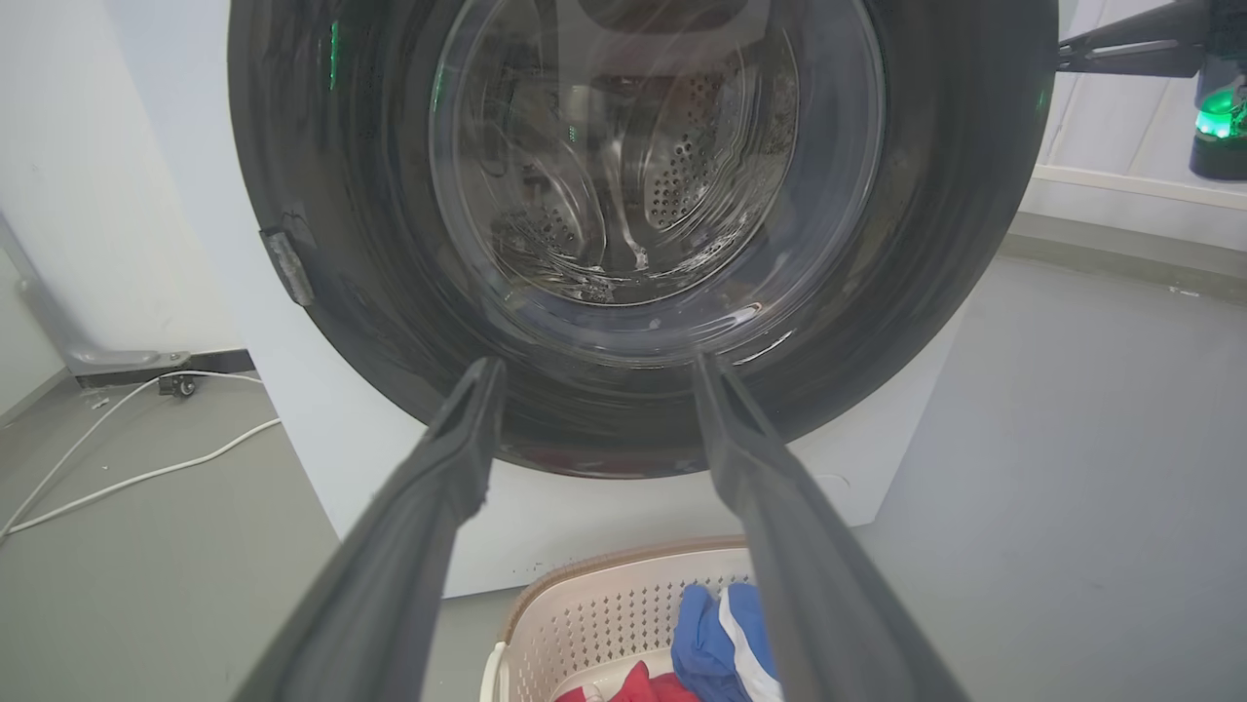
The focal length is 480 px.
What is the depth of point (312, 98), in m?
0.25
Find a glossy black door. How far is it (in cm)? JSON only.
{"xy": [321, 194], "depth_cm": 27.0}
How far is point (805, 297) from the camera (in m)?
0.37
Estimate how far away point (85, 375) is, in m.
0.88
